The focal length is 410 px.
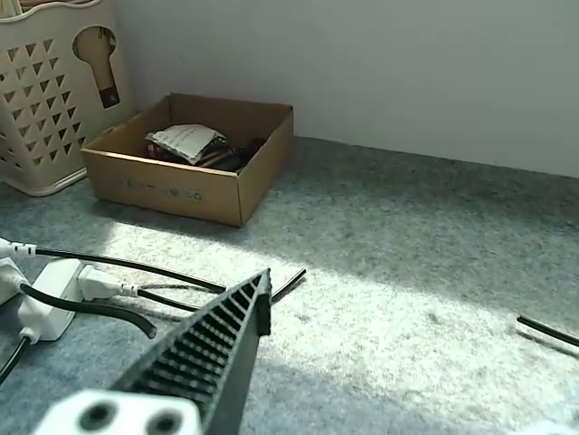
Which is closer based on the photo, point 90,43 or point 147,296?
point 147,296

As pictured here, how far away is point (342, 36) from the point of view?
41.0cm

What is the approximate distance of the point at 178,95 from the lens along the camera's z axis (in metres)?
0.460

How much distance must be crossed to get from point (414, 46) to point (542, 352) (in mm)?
287

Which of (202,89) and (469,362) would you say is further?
(202,89)

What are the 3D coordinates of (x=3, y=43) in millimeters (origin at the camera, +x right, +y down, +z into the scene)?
(-225, -137, 320)

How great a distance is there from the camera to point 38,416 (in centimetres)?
21.6

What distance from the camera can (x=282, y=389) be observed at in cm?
22.6

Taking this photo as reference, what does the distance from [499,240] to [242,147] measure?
0.900ft

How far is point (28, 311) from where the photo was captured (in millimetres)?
247

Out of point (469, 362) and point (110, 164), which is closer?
point (469, 362)

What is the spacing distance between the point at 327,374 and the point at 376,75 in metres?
0.306

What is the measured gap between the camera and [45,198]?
38.4cm

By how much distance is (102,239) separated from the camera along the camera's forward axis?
33.4cm

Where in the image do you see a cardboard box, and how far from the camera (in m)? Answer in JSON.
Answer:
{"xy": [194, 159], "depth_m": 0.397}

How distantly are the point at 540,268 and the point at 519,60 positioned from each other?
19.2 centimetres

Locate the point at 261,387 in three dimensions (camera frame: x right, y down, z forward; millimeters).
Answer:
(-15, 94, 227)

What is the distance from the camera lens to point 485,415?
21.2cm
